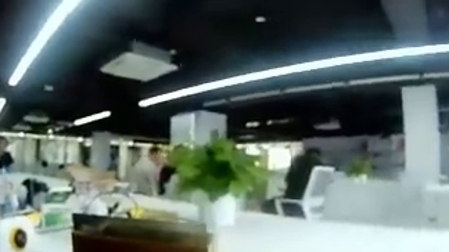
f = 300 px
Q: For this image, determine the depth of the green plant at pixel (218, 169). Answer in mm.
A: 982 mm.
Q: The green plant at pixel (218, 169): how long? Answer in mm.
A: 276 mm.
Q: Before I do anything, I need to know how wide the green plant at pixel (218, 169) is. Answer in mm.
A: 190 mm.
